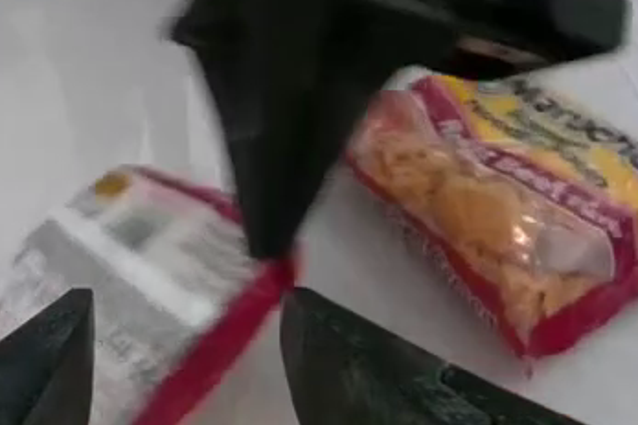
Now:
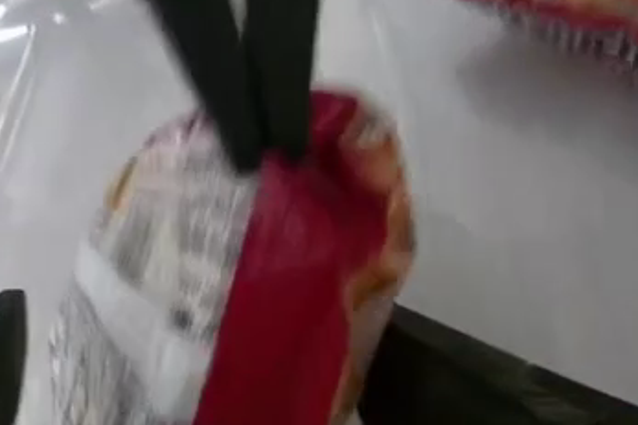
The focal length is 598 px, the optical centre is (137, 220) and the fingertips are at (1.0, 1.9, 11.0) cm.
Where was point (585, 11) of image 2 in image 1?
[382, 188]
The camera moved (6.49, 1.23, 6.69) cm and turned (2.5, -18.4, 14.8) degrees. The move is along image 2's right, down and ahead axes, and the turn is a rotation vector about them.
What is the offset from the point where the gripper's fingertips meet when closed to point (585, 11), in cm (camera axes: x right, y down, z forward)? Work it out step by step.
Match in image 1: (382, 188)
Lens distortion: small
With the camera's turn undone = (382, 188) rotated by (-2.5, 18.4, -14.8) degrees = (629, 107)
Shift in y = 107 - 11 = 96 px
Pixels from centre = 107 - 220 = -113 px
Depth = (focal length × move down - pixels from centre × move ahead) / shift = (598 × 1.23 - (-113) × 6.69) / 96 = (735.54 - (-755.97)) / 96 = 1491.51 / 96 = 15.5 cm
Right of the camera ≈ 11.8 cm
Down from the camera ≈ -5.5 cm
From the fingertips = (right, down, depth) - fingertips = (11.8, -5.5, 15.5) - (1.0, 1.9, 11.0) = (10.8, -7.4, 4.5) cm
Is that point where the fingertips would close? no
